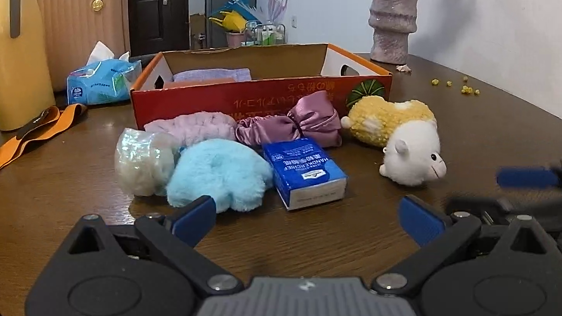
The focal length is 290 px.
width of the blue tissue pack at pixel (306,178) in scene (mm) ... 54
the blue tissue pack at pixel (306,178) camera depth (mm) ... 230
